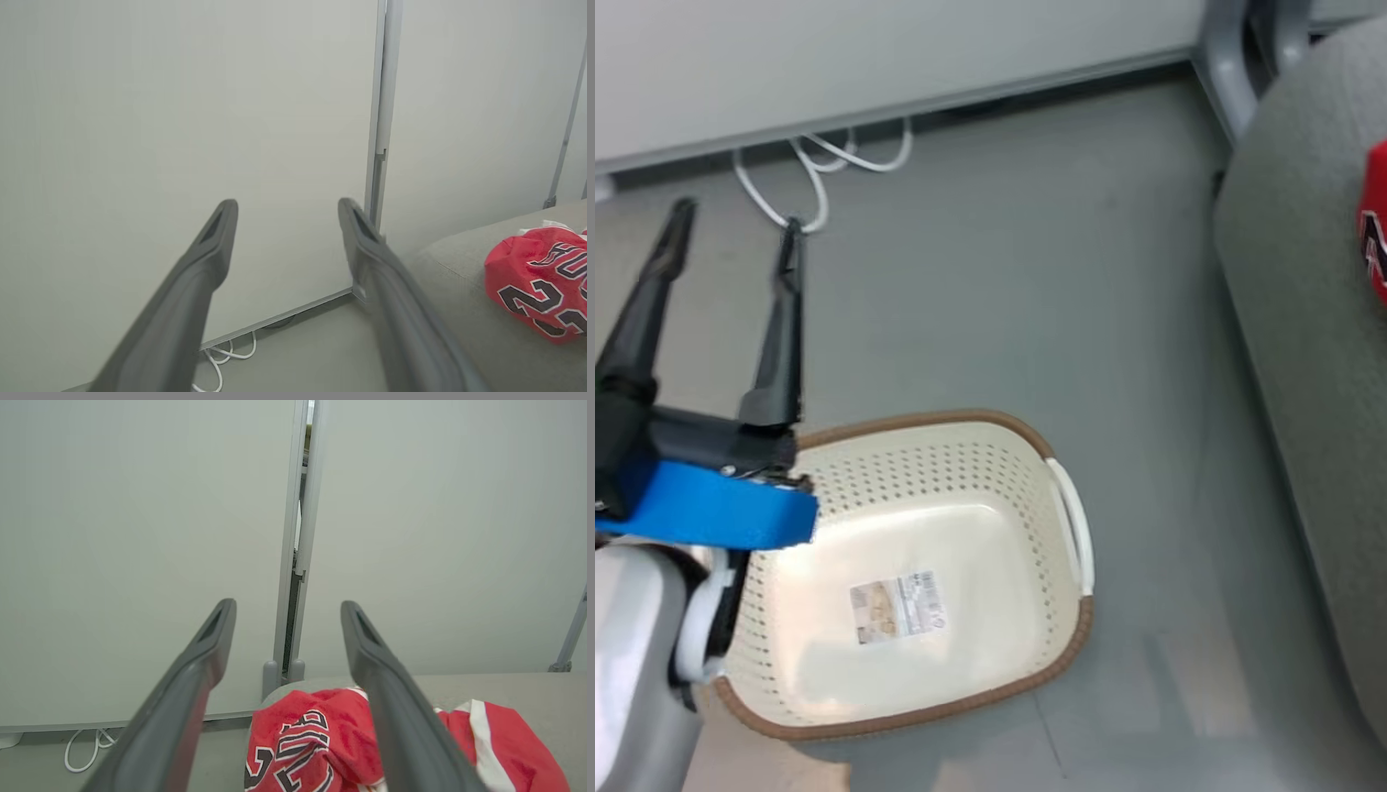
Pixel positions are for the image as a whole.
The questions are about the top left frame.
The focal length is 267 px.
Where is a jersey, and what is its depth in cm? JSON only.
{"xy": [550, 280], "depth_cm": 31.8}
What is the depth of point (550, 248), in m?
0.344
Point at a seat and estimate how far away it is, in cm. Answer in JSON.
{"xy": [470, 294], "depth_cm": 43.4}
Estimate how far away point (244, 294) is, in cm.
65.4
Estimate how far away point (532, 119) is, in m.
1.062
